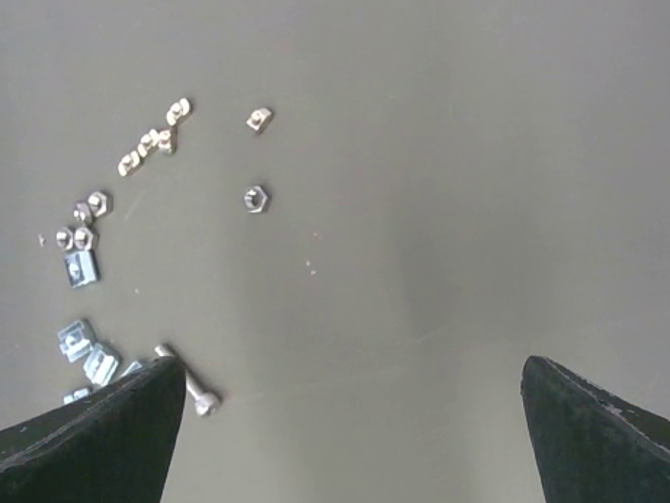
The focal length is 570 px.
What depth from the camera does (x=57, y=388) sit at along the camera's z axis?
1.157ft

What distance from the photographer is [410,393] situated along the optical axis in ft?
0.887

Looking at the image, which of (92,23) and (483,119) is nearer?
(483,119)

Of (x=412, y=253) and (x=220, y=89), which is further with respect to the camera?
(x=220, y=89)

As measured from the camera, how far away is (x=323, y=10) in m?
0.294

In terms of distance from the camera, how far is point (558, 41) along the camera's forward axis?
25.1cm

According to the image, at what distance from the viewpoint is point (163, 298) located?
1.065 ft

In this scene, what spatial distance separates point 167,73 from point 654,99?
247 millimetres

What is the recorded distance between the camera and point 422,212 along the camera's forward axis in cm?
27.1

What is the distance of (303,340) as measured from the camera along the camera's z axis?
0.959 ft

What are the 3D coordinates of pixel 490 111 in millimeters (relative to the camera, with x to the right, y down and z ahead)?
(71, -64, 261)

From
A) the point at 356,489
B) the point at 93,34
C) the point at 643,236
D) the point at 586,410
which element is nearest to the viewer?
the point at 586,410

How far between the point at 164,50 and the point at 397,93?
139 mm

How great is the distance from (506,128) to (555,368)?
0.158 m

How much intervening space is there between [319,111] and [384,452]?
0.174 m

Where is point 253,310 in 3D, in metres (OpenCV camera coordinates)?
(-0.043, 0.032, 0.303)

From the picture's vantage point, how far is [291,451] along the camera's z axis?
29.3cm

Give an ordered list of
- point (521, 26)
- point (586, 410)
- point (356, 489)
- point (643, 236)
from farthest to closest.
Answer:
1. point (356, 489)
2. point (521, 26)
3. point (643, 236)
4. point (586, 410)

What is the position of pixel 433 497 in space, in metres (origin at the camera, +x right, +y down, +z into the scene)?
(0.048, 0.119, 0.264)

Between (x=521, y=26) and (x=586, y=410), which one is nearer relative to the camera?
(x=586, y=410)

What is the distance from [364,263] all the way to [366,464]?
0.329 feet

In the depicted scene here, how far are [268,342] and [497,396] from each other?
0.394ft

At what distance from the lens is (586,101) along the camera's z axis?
0.245 meters
